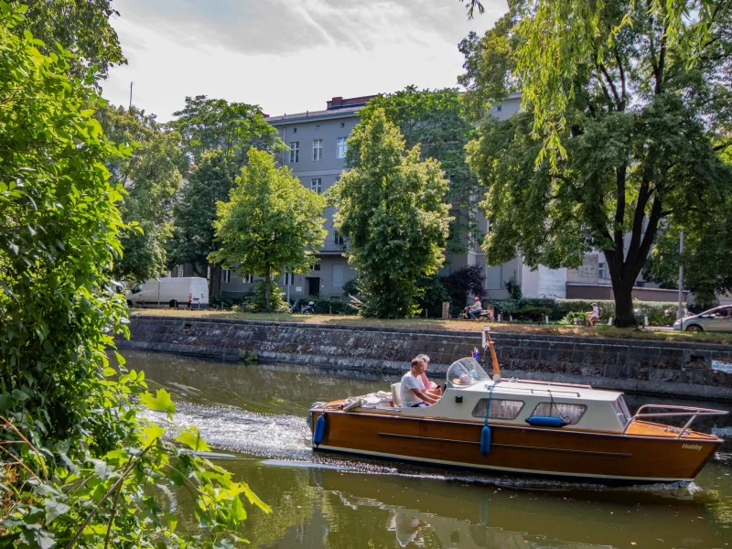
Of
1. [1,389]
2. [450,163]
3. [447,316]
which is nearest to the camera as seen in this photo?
[1,389]

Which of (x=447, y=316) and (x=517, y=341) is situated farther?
(x=447, y=316)

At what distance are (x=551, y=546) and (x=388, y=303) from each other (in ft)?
74.4

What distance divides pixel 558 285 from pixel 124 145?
4511 centimetres

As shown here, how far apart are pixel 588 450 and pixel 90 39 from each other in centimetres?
1522

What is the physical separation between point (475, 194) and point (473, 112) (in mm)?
14645

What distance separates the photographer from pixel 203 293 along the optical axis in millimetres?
45813

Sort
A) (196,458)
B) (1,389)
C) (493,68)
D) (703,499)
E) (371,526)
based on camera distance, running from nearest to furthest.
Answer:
(196,458) < (1,389) < (371,526) < (703,499) < (493,68)

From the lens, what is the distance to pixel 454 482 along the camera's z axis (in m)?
11.2

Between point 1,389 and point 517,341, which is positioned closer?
point 1,389

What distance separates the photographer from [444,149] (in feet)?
142

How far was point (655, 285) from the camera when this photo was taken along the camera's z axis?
53.2m

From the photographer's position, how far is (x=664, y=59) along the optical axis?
2339 centimetres

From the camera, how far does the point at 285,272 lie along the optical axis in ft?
118

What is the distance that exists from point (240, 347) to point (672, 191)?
758 inches

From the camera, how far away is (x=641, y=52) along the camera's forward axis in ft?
77.0

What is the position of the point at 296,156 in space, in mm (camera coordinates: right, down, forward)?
(-5937, -9974, 54531)

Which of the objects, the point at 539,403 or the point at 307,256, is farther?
the point at 307,256

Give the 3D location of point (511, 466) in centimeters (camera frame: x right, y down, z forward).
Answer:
(256, 338, 1135)

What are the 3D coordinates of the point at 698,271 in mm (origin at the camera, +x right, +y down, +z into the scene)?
(11891, -115, 22984)

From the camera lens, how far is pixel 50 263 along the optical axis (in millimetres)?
3912

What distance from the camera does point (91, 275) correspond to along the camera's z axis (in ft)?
13.0

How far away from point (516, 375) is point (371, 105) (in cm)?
2554
